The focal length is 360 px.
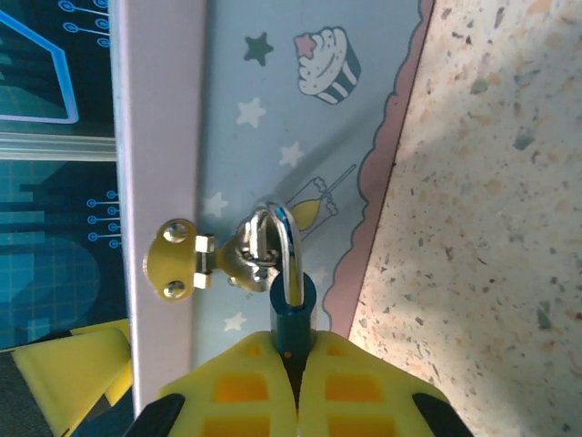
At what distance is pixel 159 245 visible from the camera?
0.280 ft

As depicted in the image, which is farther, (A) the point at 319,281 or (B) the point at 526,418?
(A) the point at 319,281

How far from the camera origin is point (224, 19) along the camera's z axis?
2.82 inches

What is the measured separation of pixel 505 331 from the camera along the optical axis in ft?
0.260

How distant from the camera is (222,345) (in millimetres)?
108

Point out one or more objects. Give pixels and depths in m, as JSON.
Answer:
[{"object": "padlock", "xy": [292, 314], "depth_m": 0.079}, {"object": "pale cartoon-printed tin", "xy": [273, 110], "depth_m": 0.084}, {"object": "brass hasp", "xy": [182, 259], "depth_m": 0.089}]

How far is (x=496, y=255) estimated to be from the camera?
0.263 ft

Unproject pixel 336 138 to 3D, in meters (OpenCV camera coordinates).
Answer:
(0.012, -0.022, 0.095)

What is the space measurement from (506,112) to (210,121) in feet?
0.212

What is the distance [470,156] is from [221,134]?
0.194 feet

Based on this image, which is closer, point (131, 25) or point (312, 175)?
point (131, 25)

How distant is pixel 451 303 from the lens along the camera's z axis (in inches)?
3.62

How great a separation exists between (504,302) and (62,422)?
5.79 inches

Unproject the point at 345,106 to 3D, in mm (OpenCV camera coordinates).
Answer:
(14, -30, 92)

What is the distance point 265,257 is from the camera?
9.4 centimetres

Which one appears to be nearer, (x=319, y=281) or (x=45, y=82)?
(x=319, y=281)

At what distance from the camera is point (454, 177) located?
8.9 centimetres

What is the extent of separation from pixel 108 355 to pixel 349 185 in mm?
121
